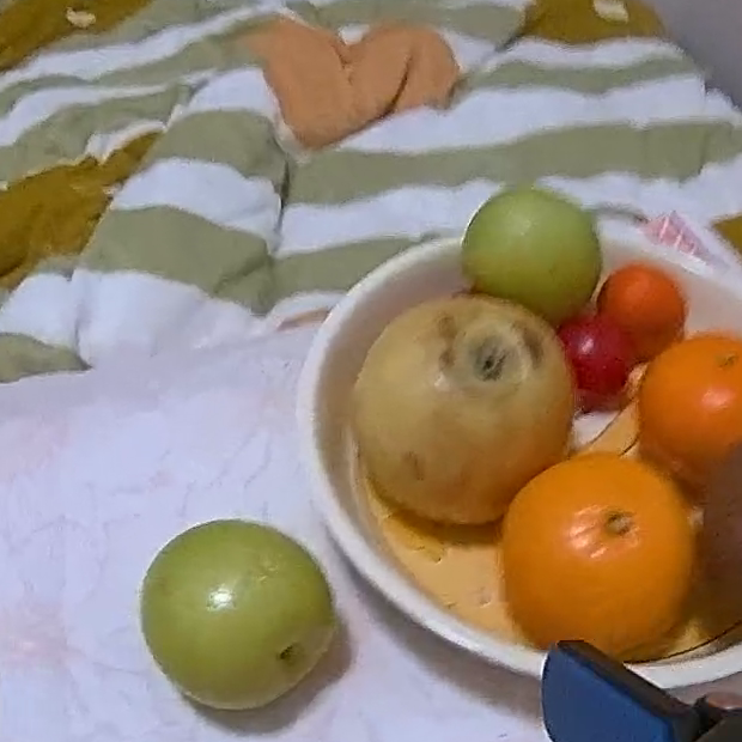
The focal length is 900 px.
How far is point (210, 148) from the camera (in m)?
0.715
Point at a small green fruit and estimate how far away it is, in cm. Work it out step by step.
Location: (238, 607)
Opposite edges: (167, 544), (302, 678)
Size in pixels = sqrt((302 - 167)^2 + (678 - 544)^2) = 190 px
Physical size ≈ 5.3 cm
Distance = focal length * physical size / size in pixels = 900 * 5.3 / 190 = 25.1 cm
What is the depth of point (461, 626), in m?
0.233
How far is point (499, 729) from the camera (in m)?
0.247
